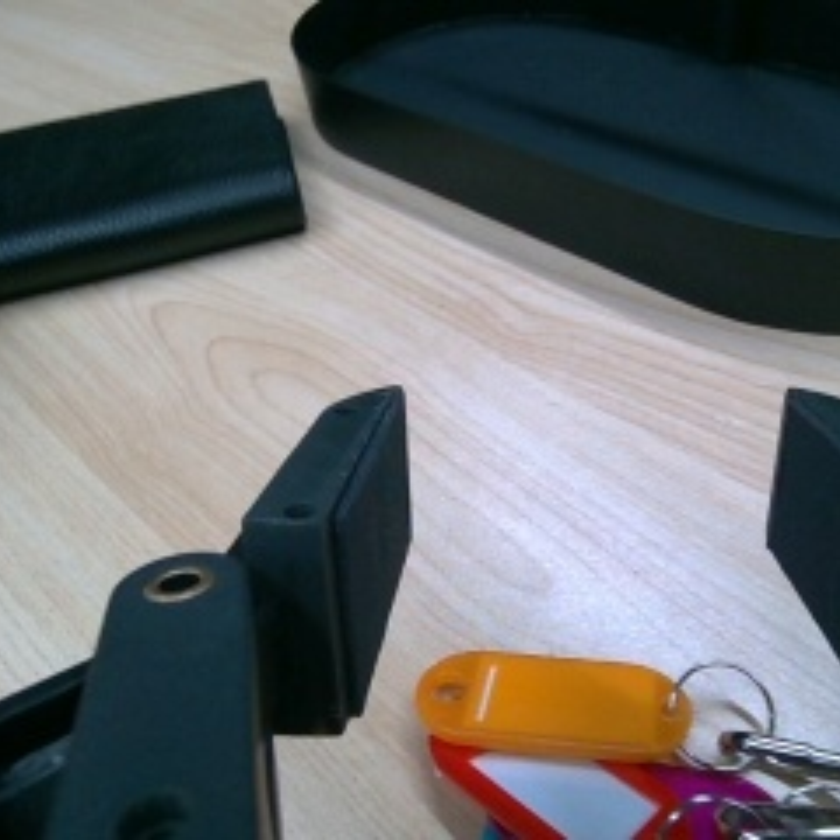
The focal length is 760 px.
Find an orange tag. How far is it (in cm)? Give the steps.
Position in the image: (523, 705)
Endpoints: (417, 694), (689, 718)
Size in pixels = √((689 - 417)² + (718 - 694)²) = 273 px
Actual size ≈ 4.7 cm
Depth = focal length × actual size / size in pixels = 760 × 4.7 / 273 = 13.1 cm
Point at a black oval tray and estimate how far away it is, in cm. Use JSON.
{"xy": [824, 162], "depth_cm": 25.7}
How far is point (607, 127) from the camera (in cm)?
28.6
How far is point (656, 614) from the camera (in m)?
0.148
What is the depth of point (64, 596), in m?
0.160
